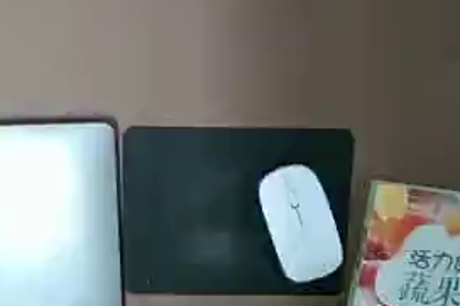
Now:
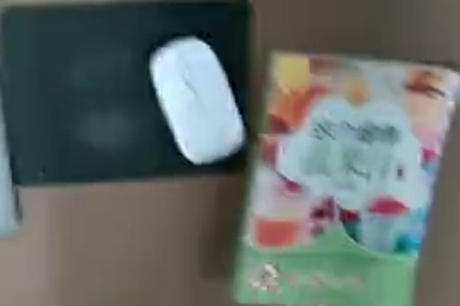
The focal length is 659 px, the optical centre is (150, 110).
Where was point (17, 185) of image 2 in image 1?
[126, 291]
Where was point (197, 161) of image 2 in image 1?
[297, 281]
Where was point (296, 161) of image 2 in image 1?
[394, 287]
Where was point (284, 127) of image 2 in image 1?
[382, 253]
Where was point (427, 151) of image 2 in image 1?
out of view
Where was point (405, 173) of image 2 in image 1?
out of view
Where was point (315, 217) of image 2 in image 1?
out of view
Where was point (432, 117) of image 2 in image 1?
out of view
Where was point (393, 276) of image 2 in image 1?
out of view
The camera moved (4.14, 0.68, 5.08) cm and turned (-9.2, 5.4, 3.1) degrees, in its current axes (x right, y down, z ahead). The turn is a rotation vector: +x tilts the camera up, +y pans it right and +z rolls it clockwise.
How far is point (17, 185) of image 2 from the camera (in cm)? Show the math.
In image 1: (126, 291)
Lens distortion: small
Corrected for the turn = (126, 291) rotated by (9.2, -5.4, -3.1) degrees = (72, 185)
Parallax in x = 72 - 17 = 55 px
Pixels from centre = 72 - 150 = -78 px
Depth = (focal length * move right - pixels from centre * move ahead) / parallax = (659 * 4.14 - (-78) * 5.08) / 55 = (2728.26 - (-396.24)) / 55 = 3124.5 / 55 = 56.8 cm
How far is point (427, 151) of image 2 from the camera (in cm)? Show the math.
In image 1: out of view, so can't triangulate
Depth ≈ 60.1 cm
